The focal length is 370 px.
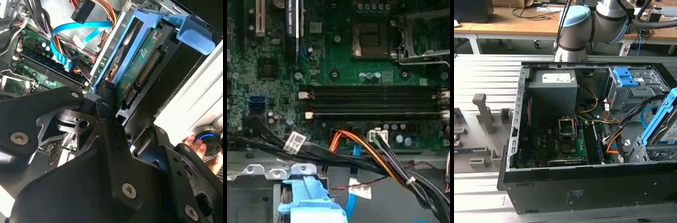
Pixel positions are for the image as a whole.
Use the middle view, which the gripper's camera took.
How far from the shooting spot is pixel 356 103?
1.291ft

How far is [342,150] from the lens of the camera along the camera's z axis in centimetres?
36.8

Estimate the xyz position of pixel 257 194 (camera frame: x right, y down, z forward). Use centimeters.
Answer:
(-8.7, 8.9, 38.7)

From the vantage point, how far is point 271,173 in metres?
0.24

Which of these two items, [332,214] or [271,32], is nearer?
[332,214]

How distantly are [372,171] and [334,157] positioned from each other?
42mm

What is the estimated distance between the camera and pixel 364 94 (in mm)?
396

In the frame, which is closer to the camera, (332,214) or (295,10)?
(332,214)

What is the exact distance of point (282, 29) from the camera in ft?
1.30

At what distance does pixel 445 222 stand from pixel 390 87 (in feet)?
0.50

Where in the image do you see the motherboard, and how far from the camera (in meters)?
(362, 35), 0.410 meters

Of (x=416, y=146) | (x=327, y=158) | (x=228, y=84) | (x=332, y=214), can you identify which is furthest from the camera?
(x=416, y=146)

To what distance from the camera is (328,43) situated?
405 millimetres

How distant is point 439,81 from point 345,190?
16.3 cm

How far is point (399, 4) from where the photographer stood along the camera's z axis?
0.42 metres

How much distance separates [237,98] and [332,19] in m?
0.13

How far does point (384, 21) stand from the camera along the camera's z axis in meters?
0.41

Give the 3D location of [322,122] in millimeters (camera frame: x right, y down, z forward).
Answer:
(-17, 12, 390)
